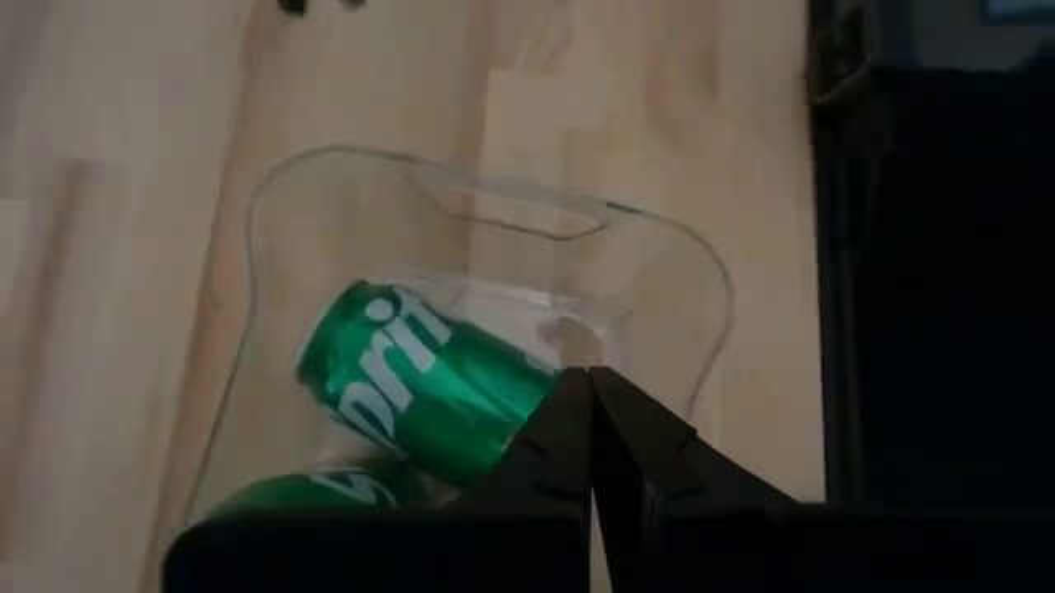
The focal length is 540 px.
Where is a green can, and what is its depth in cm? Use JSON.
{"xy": [431, 386], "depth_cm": 20.5}
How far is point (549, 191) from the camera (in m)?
0.302
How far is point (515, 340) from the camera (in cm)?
28.4
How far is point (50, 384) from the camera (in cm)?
26.3
